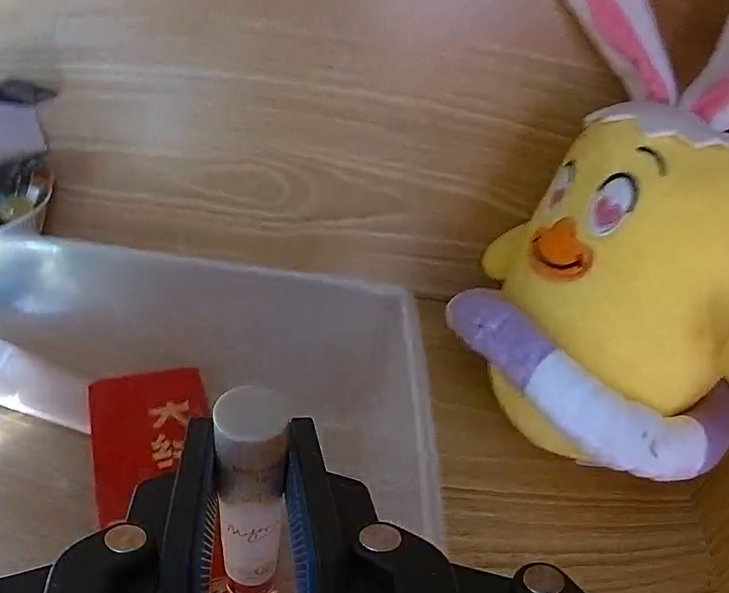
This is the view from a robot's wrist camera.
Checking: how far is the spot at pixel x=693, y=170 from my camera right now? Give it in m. 0.192
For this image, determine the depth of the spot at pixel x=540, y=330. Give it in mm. 218
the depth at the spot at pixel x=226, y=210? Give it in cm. 33.4
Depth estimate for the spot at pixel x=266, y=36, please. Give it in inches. 10.9
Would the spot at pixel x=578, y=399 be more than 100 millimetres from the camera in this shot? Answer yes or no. Yes
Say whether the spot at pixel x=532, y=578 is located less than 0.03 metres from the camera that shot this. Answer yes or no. No
